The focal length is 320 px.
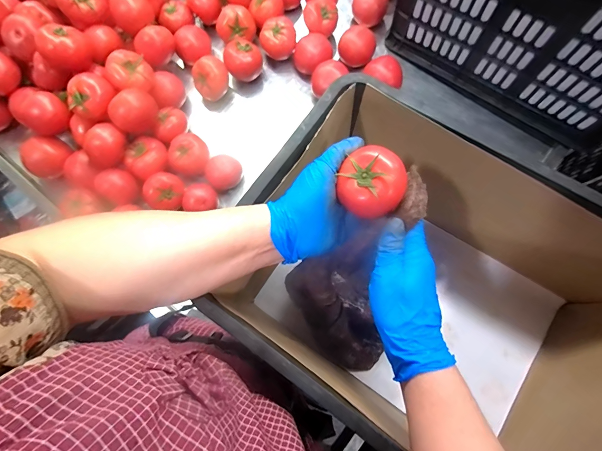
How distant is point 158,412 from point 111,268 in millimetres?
119

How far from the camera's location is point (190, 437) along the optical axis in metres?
0.212

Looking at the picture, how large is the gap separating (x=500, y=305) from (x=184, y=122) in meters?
0.656

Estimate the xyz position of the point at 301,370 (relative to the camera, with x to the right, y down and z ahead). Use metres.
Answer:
(0.000, 0.139, 0.309)

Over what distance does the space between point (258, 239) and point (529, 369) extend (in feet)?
1.609

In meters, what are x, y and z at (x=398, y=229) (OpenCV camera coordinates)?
(0.089, 0.004, 0.295)

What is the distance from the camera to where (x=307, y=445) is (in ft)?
1.440

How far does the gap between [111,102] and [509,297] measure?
0.745m

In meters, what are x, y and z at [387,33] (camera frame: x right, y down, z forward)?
(0.187, -0.415, 0.696)

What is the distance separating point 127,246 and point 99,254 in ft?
0.070

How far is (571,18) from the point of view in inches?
18.22

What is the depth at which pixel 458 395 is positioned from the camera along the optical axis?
25.6 centimetres

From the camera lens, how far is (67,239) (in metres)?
0.266

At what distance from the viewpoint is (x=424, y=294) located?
28.5 centimetres

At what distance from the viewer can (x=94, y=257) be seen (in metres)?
0.265

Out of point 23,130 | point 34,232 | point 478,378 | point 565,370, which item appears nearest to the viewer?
point 34,232

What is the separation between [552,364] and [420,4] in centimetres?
63.3

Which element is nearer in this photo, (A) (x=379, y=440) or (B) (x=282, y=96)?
(A) (x=379, y=440)

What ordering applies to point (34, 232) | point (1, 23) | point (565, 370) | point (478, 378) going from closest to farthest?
point (34, 232) → point (565, 370) → point (478, 378) → point (1, 23)

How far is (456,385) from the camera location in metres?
0.259

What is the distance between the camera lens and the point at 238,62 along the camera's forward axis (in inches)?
25.03

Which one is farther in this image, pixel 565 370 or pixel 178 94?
pixel 178 94

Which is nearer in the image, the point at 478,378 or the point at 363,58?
the point at 478,378
